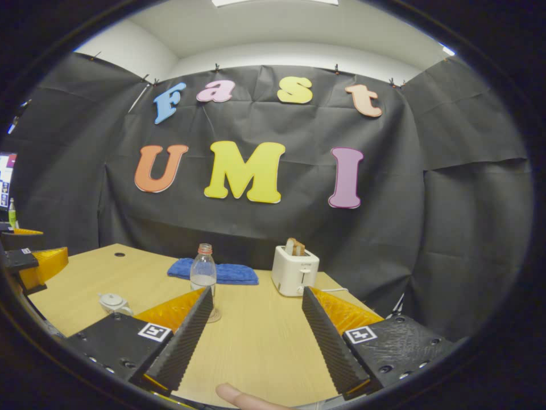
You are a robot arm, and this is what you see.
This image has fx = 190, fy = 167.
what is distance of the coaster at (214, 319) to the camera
about 36.4cm

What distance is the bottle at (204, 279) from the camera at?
about 34.4cm

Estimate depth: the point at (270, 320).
about 39.7cm

